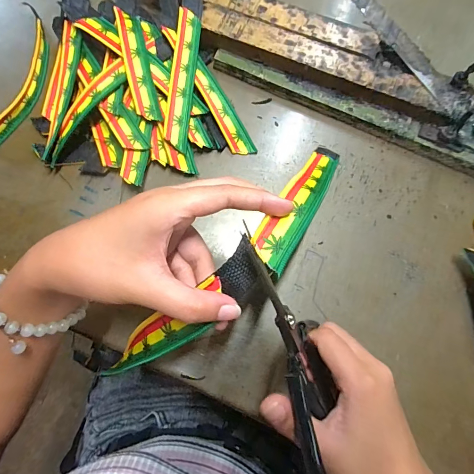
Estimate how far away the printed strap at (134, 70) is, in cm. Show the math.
Edge pixels: (125, 12), (150, 121)
Physical size ≈ 12.3 cm
Size in pixels = sqrt((150 - 125)^2 + (121 - 12)^2) = 112 px
Focal length ≈ 330 px
Distance from the camera = focal length * physical size / size in pixels = 330 * 12.3 / 112 = 36.2 cm
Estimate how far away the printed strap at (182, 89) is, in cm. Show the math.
Edge pixels: (190, 10), (173, 147)
Physical size ≈ 15.3 cm
Size in pixels = sqrt((190 - 173)^2 + (147 - 10)^2) = 138 px
Distance from the camera = focal length * physical size / size in pixels = 330 * 15.3 / 138 = 36.6 cm
